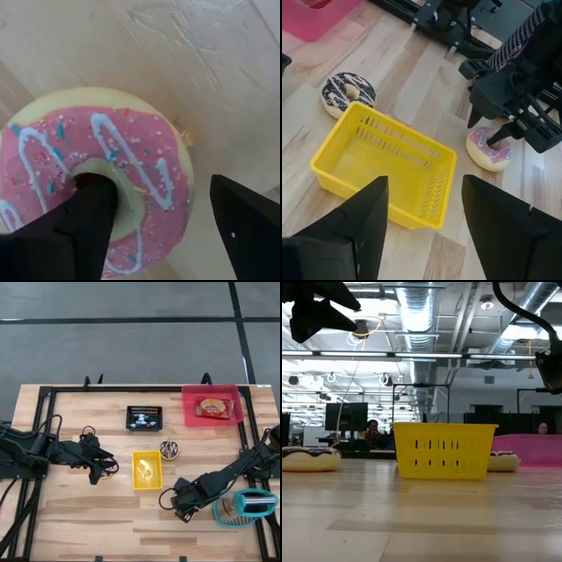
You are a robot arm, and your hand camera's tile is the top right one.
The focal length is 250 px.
Operator: Figure out whether the yellow plastic slotted basket at (385, 168) lies left or right of the hand.
1: left
2: right
Robot: 1: left
Operator: Please estimate how far the yellow plastic slotted basket at (385, 168) lies ahead of the gripper tips along its pointing axis.
1: 11 cm
2: 5 cm
3: 22 cm
Robot: 3: 22 cm
